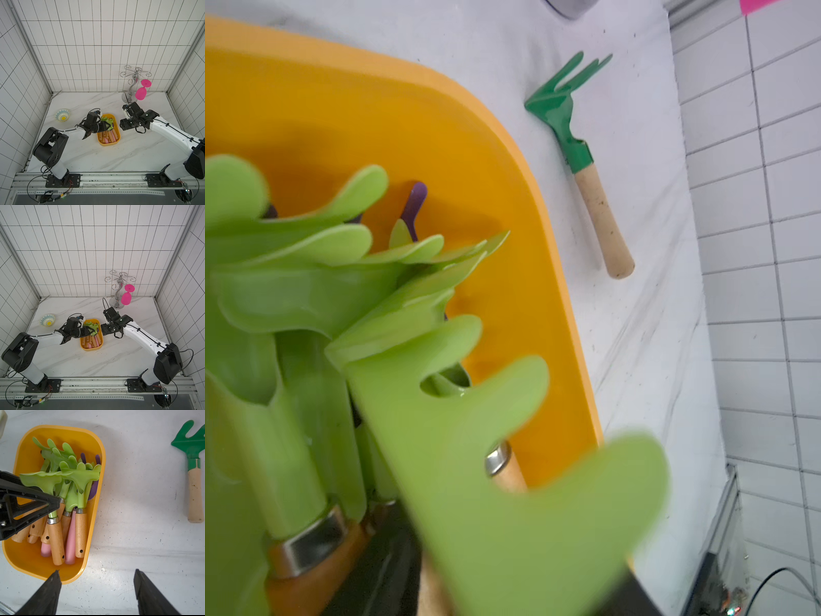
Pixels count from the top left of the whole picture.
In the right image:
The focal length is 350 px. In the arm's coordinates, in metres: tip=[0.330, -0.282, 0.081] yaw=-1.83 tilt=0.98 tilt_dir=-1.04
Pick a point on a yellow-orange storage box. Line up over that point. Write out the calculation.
Yellow-orange storage box: at (504, 161)
Where the gripper would land: (361, 460)
Gap right in the picture: about 0.014 m
Gap up in the picture: about 0.101 m
Picture right, in the arm's axes = (cos(yaw), sin(yaw)) = (cos(-1.83), sin(-1.83)) = (-0.256, -0.967)
Picture up, in the arm's axes = (-sin(yaw), cos(yaw)) = (0.967, -0.256)
Move = gap right * picture right + gap up * picture up = 0.014 * (-0.256, -0.967) + 0.101 * (0.967, -0.256) = (0.094, -0.039) m
New position = tip + move = (0.330, -0.282) + (0.094, -0.039) = (0.424, -0.321) m
Length of the move = sqrt(0.094^2 + (-0.039)^2) = 0.102 m
Lined up to begin with (within 0.02 m)? 0.102 >= 0.02, so no
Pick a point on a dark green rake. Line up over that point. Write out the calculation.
Dark green rake: at (584, 154)
Where the gripper would land: (361, 460)
Gap right in the picture: about 0.159 m
Gap up in the picture: about 0.185 m
Picture right, in the arm's axes = (cos(yaw), sin(yaw)) = (cos(-1.83), sin(-1.83)) = (-0.256, -0.967)
Picture up, in the arm's axes = (-sin(yaw), cos(yaw)) = (0.967, -0.256)
Move = gap right * picture right + gap up * picture up = 0.159 * (-0.256, -0.967) + 0.185 * (0.967, -0.256) = (0.138, -0.201) m
New position = tip + move = (0.330, -0.282) + (0.138, -0.201) = (0.468, -0.483) m
Length of the move = sqrt(0.138^2 + (-0.201)^2) = 0.244 m
Lined up to begin with (within 0.02 m)? 0.244 >= 0.02, so no
